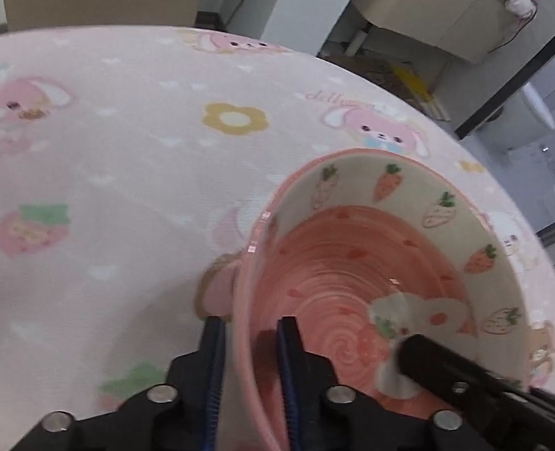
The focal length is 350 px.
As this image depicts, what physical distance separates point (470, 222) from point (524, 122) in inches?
85.88

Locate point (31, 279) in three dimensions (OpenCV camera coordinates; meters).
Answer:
(-0.094, 0.020, 0.109)

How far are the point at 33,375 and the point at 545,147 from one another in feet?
12.05

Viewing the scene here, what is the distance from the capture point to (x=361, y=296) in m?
0.15

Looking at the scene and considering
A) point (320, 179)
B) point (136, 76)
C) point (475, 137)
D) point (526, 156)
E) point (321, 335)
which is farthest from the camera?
point (526, 156)

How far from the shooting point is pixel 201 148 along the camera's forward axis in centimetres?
16.5

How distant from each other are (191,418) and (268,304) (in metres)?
0.06

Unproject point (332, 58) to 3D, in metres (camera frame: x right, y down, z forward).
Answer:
(0.274, -0.802, 1.543)

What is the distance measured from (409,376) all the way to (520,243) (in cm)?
19.5

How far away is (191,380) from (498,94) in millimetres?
1915

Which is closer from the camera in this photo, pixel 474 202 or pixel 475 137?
pixel 474 202

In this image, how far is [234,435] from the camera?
114mm

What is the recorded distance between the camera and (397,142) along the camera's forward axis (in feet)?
0.75

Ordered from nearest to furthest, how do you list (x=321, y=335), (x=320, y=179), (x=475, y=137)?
(x=320, y=179) → (x=321, y=335) → (x=475, y=137)

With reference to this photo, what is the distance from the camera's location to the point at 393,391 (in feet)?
0.45

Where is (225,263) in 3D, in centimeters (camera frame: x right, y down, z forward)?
(-2.2, 1.6, 14.4)

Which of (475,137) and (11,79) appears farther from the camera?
(475,137)

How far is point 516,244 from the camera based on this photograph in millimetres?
244

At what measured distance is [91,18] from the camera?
0.69m

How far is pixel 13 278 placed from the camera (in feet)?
0.35

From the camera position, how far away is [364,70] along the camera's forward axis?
5.315 ft

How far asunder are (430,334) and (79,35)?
10.17 inches

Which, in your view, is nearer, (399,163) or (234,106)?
(399,163)
